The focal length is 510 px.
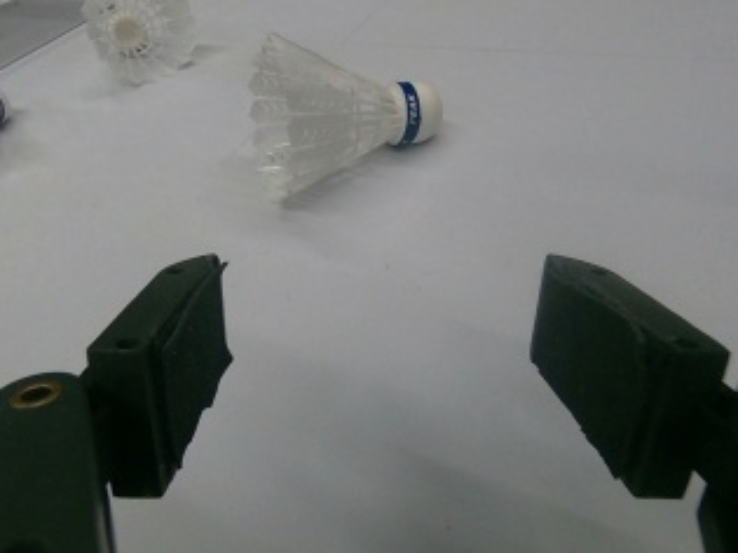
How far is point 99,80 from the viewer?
319 mm

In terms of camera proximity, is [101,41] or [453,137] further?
[101,41]

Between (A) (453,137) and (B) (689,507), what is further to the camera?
(A) (453,137)

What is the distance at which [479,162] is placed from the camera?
214 millimetres

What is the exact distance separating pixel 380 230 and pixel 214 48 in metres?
0.23

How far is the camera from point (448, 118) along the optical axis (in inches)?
9.48

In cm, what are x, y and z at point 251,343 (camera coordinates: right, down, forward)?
(-3.7, 2.1, 15.9)

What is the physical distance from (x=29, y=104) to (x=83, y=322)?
21.5 cm

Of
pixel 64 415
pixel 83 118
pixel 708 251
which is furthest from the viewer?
pixel 83 118

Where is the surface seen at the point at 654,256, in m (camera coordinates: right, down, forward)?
(0.092, -0.006, 0.170)

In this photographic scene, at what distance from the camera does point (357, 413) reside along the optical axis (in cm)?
13.9

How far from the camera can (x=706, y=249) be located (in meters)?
0.17

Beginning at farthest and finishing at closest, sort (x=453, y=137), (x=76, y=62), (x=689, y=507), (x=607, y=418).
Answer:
(x=76, y=62) > (x=453, y=137) > (x=689, y=507) > (x=607, y=418)

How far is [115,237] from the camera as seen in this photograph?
0.666 feet

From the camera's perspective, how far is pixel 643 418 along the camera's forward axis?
0.239ft

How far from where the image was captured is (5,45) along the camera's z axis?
1.267ft

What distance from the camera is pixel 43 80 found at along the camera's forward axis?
0.33 m

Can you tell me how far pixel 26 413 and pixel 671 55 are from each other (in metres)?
0.31

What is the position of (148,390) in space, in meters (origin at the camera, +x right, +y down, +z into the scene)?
(-0.029, 0.015, 0.066)

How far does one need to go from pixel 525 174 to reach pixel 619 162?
36 millimetres

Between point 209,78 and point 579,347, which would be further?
point 209,78

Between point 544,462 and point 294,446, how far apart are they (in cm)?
6.3

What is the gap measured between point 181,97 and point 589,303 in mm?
272
